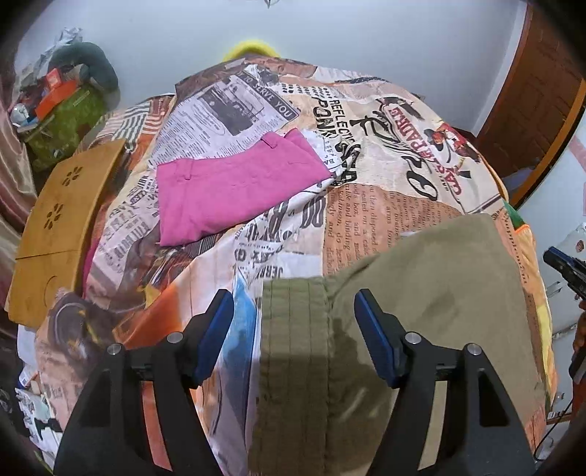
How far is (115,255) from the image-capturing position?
0.687 feet

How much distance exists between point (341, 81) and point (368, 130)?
21.9cm

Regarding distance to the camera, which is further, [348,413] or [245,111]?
[245,111]

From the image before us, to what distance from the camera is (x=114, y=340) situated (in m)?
0.140

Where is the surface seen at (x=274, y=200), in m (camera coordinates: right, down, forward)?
(-0.024, -0.043, 0.269)

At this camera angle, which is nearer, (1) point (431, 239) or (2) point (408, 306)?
(2) point (408, 306)

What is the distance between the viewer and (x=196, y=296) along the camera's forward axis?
220 mm

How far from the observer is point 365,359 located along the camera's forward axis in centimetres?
13.9

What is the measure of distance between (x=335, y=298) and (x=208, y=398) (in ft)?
0.545

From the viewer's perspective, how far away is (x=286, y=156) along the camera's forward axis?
32.3 centimetres

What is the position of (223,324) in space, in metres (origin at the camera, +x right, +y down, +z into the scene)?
(-0.033, 0.041, 0.096)

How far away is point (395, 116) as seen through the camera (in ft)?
1.401

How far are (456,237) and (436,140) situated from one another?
281 millimetres

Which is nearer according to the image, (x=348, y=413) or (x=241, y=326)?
(x=348, y=413)

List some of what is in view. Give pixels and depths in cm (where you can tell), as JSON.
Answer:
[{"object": "newspaper-print cover", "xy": [366, 121], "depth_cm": 41.6}, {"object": "folded pink garment", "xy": [234, 182], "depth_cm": 31.4}, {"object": "wooden board", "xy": [62, 219]}]

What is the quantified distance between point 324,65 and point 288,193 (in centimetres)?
130.8

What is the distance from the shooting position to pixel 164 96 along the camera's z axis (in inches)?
23.35

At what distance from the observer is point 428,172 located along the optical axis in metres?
0.311
